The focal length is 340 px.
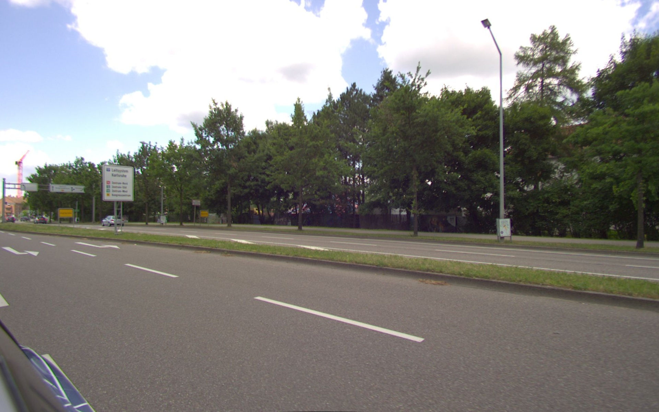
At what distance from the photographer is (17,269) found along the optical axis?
9279 millimetres

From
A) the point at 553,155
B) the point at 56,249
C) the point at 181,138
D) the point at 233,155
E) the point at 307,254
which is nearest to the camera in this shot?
the point at 307,254

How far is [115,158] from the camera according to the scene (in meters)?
53.0

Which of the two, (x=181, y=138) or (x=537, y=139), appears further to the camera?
(x=181, y=138)

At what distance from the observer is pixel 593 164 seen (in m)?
19.8

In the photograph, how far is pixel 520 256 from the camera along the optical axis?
12125 millimetres

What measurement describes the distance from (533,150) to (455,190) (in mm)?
5704

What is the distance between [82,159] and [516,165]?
76.4m

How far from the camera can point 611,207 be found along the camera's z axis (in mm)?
18853

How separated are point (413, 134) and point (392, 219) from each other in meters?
16.9

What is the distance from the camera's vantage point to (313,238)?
2216 centimetres

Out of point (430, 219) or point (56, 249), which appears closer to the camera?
point (56, 249)

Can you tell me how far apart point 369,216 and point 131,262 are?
1148 inches

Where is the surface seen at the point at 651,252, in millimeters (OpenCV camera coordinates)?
(12214, 1745, 12786)

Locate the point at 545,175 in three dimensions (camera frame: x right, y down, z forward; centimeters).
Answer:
(1582, -204, 2453)

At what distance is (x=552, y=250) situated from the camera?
14820mm

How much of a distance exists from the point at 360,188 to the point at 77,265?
26.4 m

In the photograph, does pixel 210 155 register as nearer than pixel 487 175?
No

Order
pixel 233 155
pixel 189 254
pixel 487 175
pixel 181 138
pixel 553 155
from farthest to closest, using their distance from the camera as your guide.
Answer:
1. pixel 181 138
2. pixel 233 155
3. pixel 553 155
4. pixel 487 175
5. pixel 189 254

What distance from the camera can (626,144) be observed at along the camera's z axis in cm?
1402

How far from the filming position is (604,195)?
19505 mm

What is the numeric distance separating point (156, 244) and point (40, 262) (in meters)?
4.20

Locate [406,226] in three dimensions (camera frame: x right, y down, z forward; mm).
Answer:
(8288, 2135, 34486)
